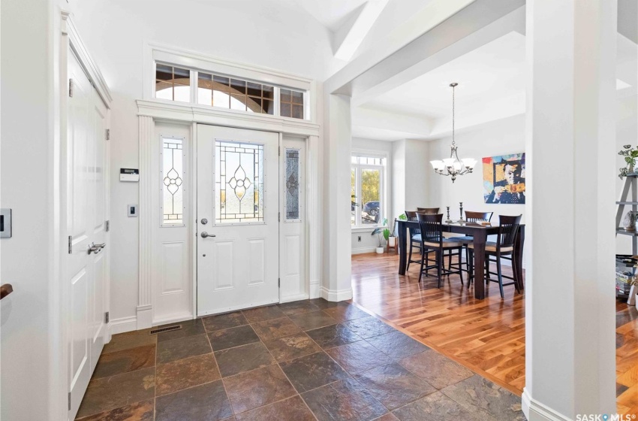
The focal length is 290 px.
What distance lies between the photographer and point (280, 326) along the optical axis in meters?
2.89

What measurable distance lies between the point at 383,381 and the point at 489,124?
5.41 metres

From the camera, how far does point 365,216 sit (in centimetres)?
723

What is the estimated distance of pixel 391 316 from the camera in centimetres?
318

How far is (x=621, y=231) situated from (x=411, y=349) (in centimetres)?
326

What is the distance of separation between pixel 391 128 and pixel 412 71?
10.8ft

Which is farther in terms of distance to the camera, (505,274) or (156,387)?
(505,274)

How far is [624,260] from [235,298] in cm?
484

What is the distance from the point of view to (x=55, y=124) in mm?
1349

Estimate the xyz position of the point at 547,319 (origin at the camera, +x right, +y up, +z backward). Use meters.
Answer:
(1.24, -0.59, -1.57)

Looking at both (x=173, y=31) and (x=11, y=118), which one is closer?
(x=11, y=118)

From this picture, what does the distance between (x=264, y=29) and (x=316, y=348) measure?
3.41m

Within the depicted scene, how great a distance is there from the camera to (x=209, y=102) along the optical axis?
314 cm

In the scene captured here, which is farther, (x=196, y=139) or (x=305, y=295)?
(x=305, y=295)

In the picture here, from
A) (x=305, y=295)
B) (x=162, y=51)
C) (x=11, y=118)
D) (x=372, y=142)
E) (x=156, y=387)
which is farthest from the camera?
(x=372, y=142)

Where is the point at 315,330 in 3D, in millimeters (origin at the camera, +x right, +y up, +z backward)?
(-33, -1152, -2793)

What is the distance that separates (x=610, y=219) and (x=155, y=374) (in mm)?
2963

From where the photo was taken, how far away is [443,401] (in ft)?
5.92

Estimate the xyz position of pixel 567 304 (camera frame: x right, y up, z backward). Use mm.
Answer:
(1275, -484, -1492)

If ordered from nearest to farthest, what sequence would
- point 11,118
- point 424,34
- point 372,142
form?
point 11,118, point 424,34, point 372,142

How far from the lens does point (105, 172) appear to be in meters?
2.56

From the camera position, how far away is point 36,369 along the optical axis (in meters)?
1.30

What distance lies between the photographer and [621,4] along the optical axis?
2008 mm
